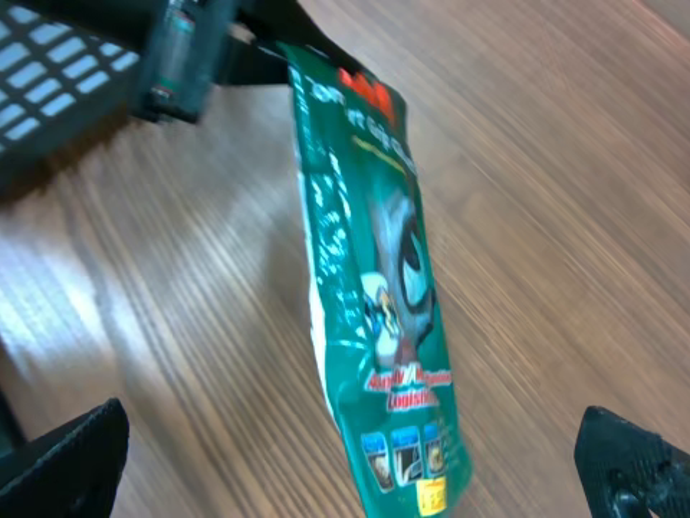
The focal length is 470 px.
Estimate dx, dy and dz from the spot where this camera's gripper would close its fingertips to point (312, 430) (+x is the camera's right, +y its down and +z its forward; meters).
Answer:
(-0.027, 0.105, 0.284)

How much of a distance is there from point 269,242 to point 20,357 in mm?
233

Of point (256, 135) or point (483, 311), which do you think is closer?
point (483, 311)

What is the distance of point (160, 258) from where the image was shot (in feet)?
1.393

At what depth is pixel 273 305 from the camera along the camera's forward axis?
41.0 cm

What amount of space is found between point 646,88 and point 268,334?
17.76 inches

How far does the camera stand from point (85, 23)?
0.191 meters

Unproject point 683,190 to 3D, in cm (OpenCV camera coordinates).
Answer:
(32.3, -6.5, 43.6)

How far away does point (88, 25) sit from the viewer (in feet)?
0.628

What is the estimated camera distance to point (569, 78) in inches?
18.69

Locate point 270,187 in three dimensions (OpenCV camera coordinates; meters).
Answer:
(-0.070, -0.067, 0.443)

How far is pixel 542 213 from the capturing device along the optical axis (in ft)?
1.416

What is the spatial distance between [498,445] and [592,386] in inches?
3.76

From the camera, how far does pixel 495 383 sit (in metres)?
0.387

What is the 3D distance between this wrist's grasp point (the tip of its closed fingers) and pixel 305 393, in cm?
30.5

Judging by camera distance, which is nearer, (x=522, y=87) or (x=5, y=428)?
(x=5, y=428)

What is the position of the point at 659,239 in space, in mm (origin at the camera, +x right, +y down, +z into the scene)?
(289, -18, 422)

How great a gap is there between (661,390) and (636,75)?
1.037 ft

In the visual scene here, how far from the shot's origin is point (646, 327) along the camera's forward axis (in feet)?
1.307

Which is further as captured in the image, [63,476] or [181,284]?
[181,284]

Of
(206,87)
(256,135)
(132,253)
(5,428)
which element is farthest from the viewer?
(256,135)

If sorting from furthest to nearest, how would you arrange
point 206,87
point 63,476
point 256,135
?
point 256,135 > point 206,87 > point 63,476

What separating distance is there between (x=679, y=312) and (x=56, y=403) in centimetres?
53.9

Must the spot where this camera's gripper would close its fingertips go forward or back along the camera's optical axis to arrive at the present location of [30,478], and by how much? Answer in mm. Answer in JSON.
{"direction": "back", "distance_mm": 27}

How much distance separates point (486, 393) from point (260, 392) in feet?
0.615

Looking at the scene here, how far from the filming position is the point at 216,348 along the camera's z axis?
15.74 inches

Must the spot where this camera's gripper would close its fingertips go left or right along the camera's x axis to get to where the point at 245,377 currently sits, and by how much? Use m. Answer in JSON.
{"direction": "left", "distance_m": 0.085}
